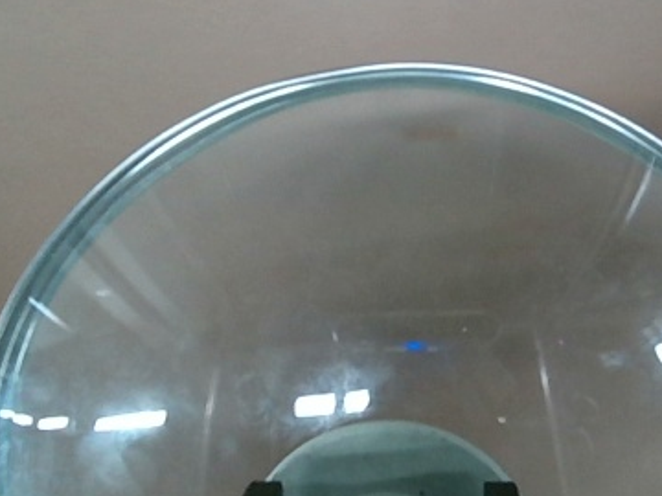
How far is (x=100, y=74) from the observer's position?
0.376 m

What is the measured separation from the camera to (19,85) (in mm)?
384

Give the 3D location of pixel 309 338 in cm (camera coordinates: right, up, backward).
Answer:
(-0.6, -2.7, -21.4)

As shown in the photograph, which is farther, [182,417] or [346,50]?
[346,50]

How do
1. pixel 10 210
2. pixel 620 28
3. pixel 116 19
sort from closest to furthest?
pixel 620 28, pixel 116 19, pixel 10 210

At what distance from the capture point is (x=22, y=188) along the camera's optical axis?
15.80 inches

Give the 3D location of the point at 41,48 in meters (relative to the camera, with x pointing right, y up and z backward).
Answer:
(-0.143, 0.100, -0.377)

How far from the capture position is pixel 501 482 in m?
0.152

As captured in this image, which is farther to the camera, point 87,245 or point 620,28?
point 620,28

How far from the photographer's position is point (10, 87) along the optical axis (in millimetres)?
385

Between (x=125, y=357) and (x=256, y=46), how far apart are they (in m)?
0.197

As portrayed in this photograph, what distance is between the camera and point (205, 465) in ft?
0.710

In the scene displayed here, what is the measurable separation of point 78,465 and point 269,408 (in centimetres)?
5.5

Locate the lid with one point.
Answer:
(401, 280)

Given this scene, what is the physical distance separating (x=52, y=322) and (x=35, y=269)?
1.6 centimetres

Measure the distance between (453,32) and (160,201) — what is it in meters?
0.189

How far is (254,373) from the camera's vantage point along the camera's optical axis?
0.724 feet

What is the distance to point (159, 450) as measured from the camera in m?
0.215
